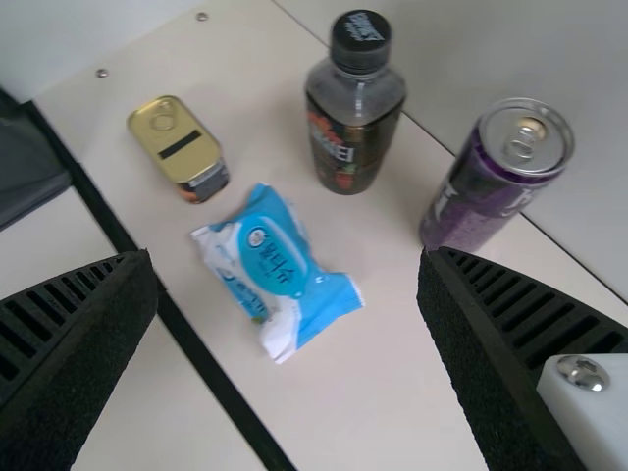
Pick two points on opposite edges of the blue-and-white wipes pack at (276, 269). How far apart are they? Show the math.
Physical size ≈ 11.9 cm
Opposite edges: (237, 214), (320, 331)
Apparent size = sqrt((320 - 237)^2 + (331 - 214)^2) = 143 px
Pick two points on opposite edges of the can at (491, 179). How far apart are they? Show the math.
Physical size ≈ 5.6 cm
Opposite edges: (463, 148), (520, 210)
Apparent size = sqrt((520 - 463)^2 + (210 - 148)^2) = 84 px
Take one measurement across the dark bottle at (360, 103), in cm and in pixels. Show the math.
Physical size ≈ 6.9 cm
Opposite edges: (306, 87), (397, 115)
Apparent size = sqrt((397 - 306)^2 + (115 - 87)^2) = 95 px
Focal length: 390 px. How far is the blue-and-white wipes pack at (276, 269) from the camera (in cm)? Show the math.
Depth = focal length * physical size / apparent size = 390 * 11.9 / 143 = 32.5 cm
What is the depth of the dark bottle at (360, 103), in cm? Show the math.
Depth = focal length * physical size / apparent size = 390 * 6.9 / 95 = 28.3 cm
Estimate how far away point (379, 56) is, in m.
0.240
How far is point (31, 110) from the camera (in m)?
0.425
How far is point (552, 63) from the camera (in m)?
0.259
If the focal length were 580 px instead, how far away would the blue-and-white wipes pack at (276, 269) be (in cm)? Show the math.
Depth = focal length * physical size / apparent size = 580 * 11.9 / 143 = 48.3 cm
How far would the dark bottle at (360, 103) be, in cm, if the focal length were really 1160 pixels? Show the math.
Depth = focal length * physical size / apparent size = 1160 * 6.9 / 95 = 84.3 cm
